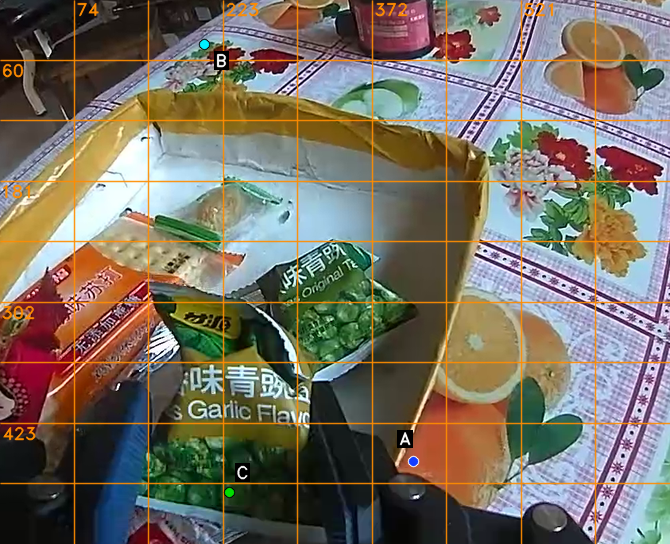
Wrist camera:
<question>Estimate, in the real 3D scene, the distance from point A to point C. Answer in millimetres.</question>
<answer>77</answer>
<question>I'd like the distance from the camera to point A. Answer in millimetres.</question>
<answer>154</answer>
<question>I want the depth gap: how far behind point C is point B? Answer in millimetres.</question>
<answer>253</answer>
